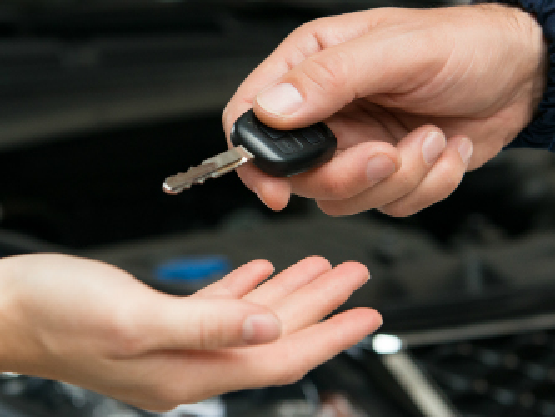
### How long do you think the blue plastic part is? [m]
0.054

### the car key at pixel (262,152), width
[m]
0.031

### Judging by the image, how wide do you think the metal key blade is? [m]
0.008

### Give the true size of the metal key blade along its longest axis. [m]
0.042

